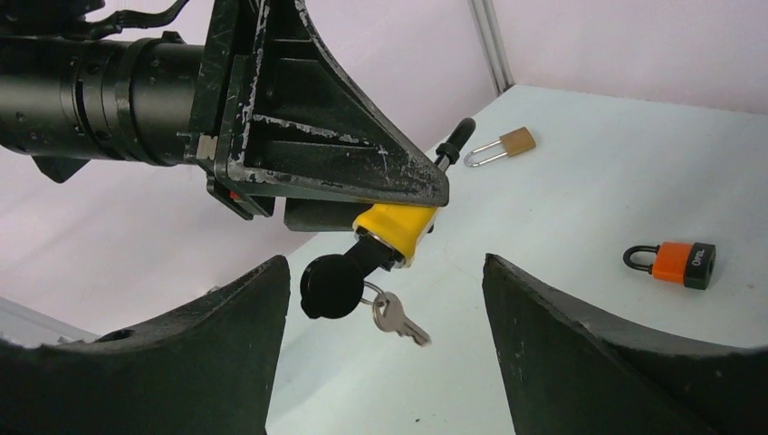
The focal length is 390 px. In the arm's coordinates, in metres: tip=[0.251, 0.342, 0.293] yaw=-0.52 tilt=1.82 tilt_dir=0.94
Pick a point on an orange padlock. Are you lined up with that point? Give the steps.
Orange padlock: pixel (684, 263)
Spot straight below the gripper: (385, 263)
Gap right in the image ~ 0.193 m
Gap up in the image ~ 0.160 m
Image right, in the arm's axes = (cos(yaw), sin(yaw)) = (cos(-0.52), sin(-0.52)) = (0.868, -0.497)
Image up, in the arm's axes = (-sin(yaw), cos(yaw)) = (0.497, 0.868)
Move = gap right * image right + gap up * image up = 0.193 * (0.868, -0.497) + 0.160 * (0.497, 0.868) = (0.247, 0.043) m
Goal = tip + move = (0.251, 0.342) + (0.247, 0.043) = (0.498, 0.385) m
Length of the move = sqrt(0.247**2 + 0.043**2) = 0.251 m
Lined up (within 0.02 m)? 0.251 >= 0.02, so no
